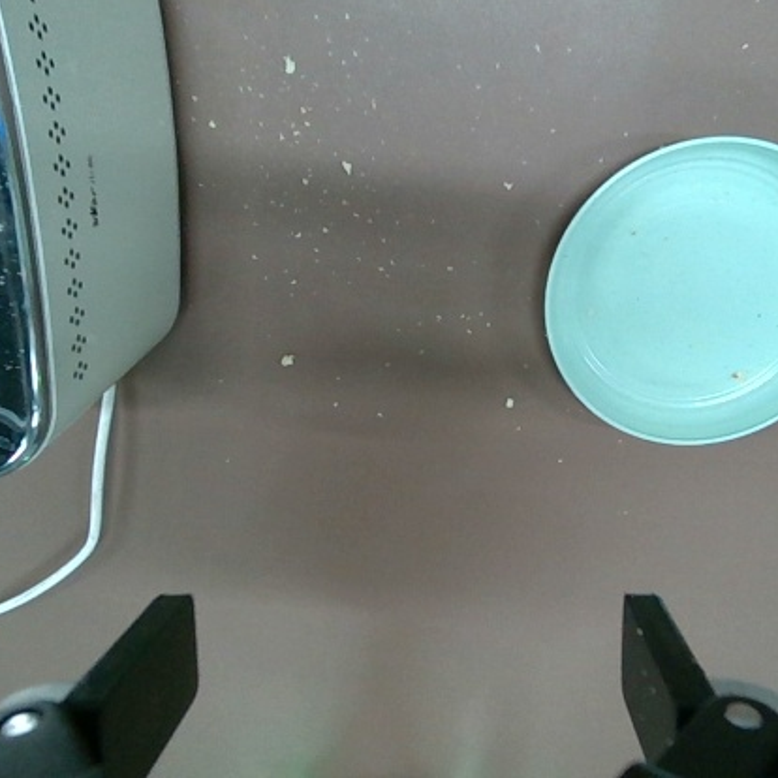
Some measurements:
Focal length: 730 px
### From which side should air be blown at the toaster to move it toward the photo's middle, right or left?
left

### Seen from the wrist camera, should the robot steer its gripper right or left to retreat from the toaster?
right

